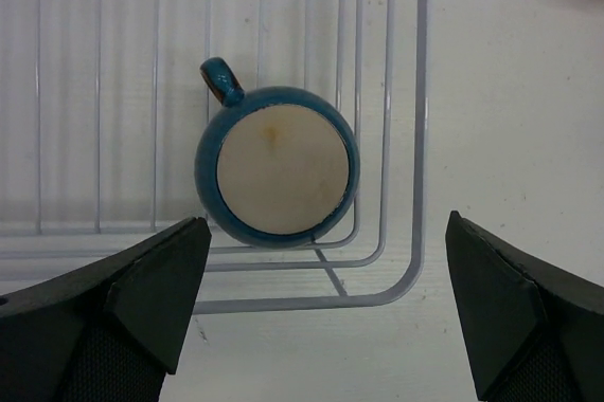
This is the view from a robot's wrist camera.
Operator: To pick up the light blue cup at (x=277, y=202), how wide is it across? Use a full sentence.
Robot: The real width of the light blue cup at (x=277, y=202) is roughly 0.077 m.
